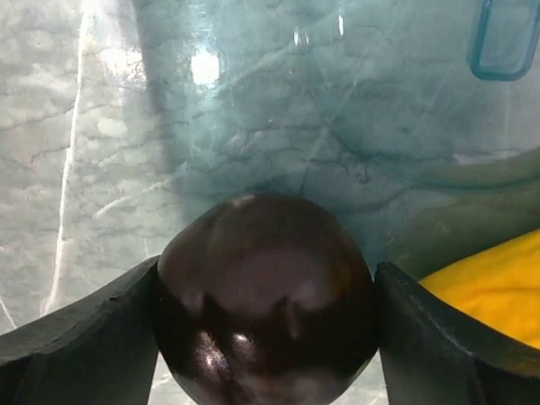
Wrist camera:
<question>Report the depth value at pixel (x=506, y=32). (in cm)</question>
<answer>11.5 cm</answer>
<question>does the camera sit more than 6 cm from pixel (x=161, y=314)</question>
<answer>yes</answer>
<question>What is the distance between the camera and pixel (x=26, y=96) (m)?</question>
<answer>0.149 m</answer>
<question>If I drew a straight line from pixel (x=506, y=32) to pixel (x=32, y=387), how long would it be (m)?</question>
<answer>0.127 m</answer>
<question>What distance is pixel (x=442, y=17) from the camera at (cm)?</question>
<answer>11.6 cm</answer>
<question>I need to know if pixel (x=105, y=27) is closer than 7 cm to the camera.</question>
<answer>no</answer>
